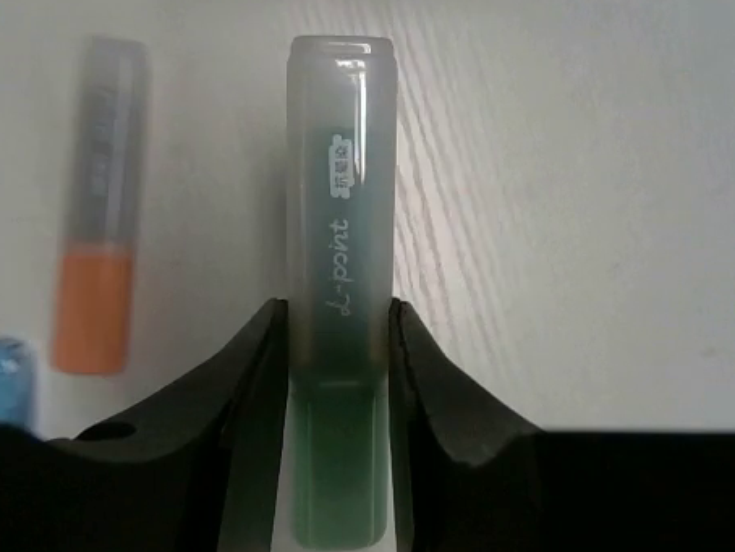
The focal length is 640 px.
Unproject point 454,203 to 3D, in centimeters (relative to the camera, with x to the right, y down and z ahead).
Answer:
(3.3, -2.8, 23.9)

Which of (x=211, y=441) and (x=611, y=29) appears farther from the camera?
(x=611, y=29)

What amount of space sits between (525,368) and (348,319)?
0.130 meters

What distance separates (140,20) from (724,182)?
0.759 ft

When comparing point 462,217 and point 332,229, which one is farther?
point 462,217

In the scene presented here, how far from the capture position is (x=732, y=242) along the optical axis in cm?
24.9

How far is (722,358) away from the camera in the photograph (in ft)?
0.827

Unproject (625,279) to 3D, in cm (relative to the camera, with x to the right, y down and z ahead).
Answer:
(10.0, 0.1, 24.6)

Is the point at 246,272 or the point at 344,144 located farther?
the point at 246,272

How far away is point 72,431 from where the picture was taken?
0.770 feet

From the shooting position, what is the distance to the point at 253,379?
0.099 m

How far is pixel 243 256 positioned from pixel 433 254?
0.232 ft

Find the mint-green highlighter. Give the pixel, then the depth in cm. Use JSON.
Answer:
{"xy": [339, 220], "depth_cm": 13.4}

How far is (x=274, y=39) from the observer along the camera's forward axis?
0.229m

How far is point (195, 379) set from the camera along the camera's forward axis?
97 millimetres

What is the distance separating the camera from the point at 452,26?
0.767 ft

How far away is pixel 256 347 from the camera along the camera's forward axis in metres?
0.112

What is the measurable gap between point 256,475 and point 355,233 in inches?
2.18

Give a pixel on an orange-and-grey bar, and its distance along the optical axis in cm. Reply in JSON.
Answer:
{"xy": [101, 229], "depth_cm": 21.5}
